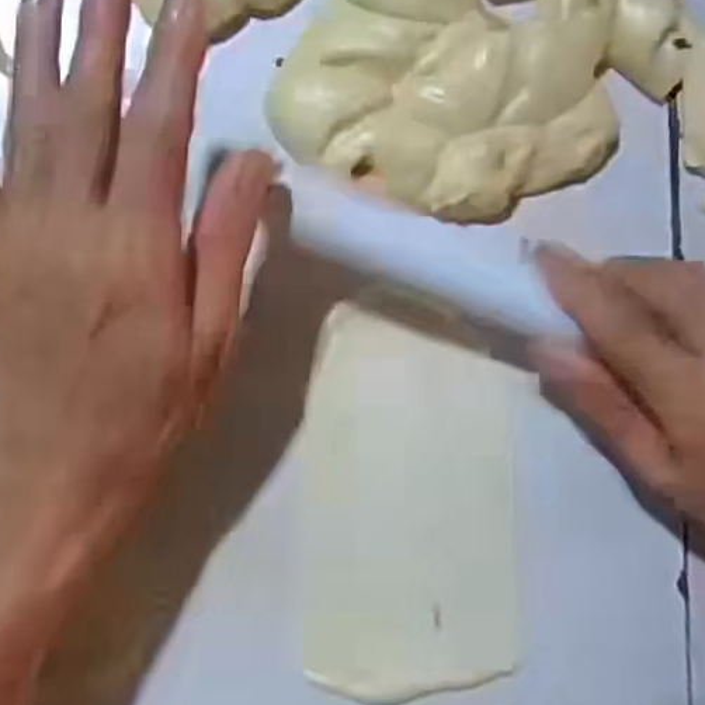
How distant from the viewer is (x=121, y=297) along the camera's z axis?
26.9cm

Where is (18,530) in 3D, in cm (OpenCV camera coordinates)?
(-10.0, 5.2, 28.7)

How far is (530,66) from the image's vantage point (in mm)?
354

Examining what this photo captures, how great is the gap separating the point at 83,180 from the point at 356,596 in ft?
0.668

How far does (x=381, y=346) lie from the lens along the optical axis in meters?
0.379

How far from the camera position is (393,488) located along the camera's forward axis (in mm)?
385

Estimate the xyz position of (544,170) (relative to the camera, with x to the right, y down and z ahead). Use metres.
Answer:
(0.081, -0.077, 0.373)

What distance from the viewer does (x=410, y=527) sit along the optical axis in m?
0.385

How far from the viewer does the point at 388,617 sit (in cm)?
38.2

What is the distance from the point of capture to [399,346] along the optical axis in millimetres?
380

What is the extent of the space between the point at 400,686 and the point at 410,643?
16 millimetres

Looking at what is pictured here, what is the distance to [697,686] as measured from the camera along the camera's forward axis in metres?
0.392

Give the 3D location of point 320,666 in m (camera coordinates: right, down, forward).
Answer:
(-0.012, 0.122, 0.378)

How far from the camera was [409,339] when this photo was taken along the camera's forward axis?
379 mm

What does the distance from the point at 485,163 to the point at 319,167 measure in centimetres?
6.7
